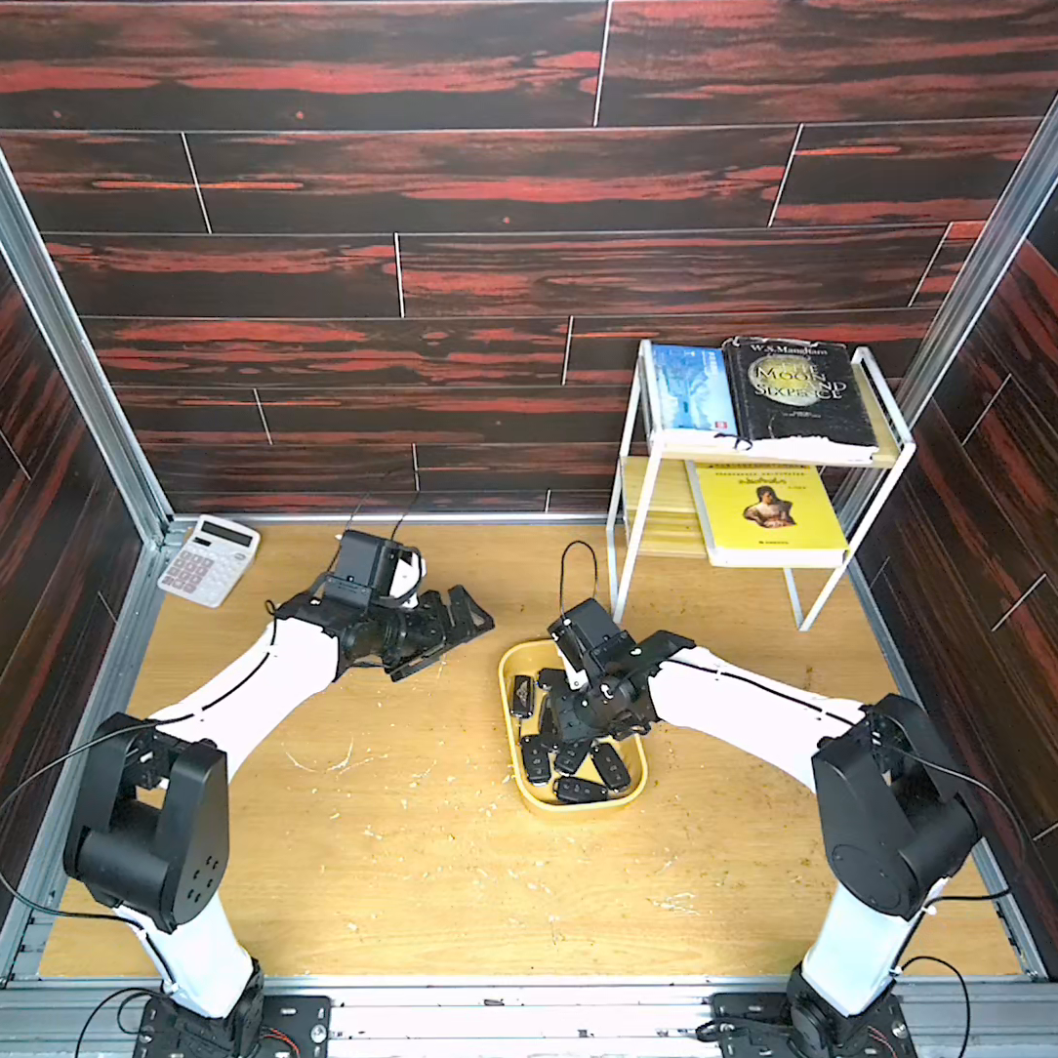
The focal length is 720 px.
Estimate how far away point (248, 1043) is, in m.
0.682
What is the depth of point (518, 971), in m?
0.802
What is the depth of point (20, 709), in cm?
90.4
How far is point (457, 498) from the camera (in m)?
1.246
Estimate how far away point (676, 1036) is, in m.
0.768
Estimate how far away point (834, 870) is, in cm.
52.1
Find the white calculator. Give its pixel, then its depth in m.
(215, 560), 1.151 m
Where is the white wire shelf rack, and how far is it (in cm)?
(772, 458), 83.9 cm
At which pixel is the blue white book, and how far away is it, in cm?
(692, 394), 89.1 cm
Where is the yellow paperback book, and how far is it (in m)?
(751, 513), 0.972 m
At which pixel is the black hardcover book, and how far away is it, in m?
(779, 387), 0.890 m
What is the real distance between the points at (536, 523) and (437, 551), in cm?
18.6
